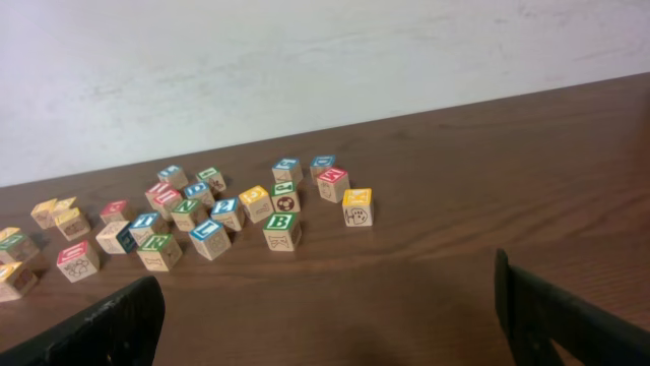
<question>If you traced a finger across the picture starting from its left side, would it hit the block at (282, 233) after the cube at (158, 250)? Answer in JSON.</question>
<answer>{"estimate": "yes"}</answer>
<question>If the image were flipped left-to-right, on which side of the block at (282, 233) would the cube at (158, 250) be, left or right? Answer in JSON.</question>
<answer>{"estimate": "right"}</answer>
